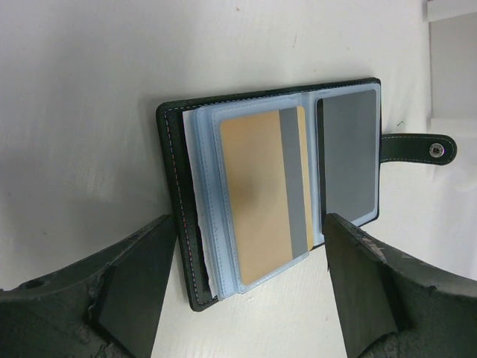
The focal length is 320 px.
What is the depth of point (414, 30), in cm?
24.0
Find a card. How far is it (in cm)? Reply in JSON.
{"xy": [264, 137], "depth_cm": 15.9}
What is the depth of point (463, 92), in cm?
26.1
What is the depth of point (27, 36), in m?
0.109
